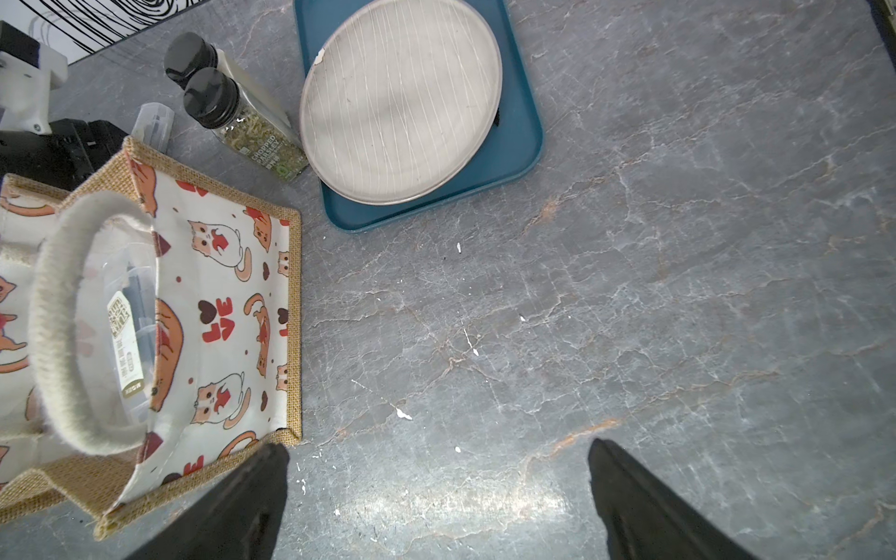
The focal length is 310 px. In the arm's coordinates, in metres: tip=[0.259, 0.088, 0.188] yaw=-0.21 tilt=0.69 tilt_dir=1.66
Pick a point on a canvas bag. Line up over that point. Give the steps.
Canvas bag: at (225, 401)
Where the gripper would land: (489, 384)
Gap right in the picture ≈ -0.181 m
Gap up in the picture ≈ -0.009 m
Picture right, in the arm's axes = (cos(yaw), sin(yaw)) = (cos(-0.21), sin(-0.21)) = (0.978, -0.208)
Picture up, in the arm's axes = (-sin(yaw), cos(yaw)) = (0.208, 0.978)
Move = gap right × picture right + gap up × picture up = -0.181 × (0.978, -0.208) + (-0.009) × (0.208, 0.978) = (-0.179, 0.029) m
New position = tip + move = (0.259, 0.088) + (-0.179, 0.029) = (0.080, 0.117) m
Length of the move = √((-0.179)² + 0.029²) = 0.181 m
Already lined up (within 0.02 m)? 0.181 ≥ 0.02, so no
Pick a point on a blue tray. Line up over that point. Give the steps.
Blue tray: at (505, 158)
Where the gripper would land: (489, 384)
Gap right in the picture ≈ 0.019 m
Gap up in the picture ≈ 0.187 m
Picture right, in the arm's axes = (cos(yaw), sin(yaw)) = (cos(-0.21), sin(-0.21)) = (0.978, -0.208)
Picture up, in the arm's axes = (-sin(yaw), cos(yaw)) = (0.208, 0.978)
Move = gap right × picture right + gap up × picture up = 0.019 × (0.978, -0.208) + 0.187 × (0.208, 0.978) = (0.057, 0.179) m
New position = tip + move = (0.259, 0.088) + (0.057, 0.179) = (0.316, 0.267) m
Length of the move = √(0.057² + 0.179²) = 0.188 m
Already lined up (within 0.02 m)? 0.188 ≥ 0.02, so no
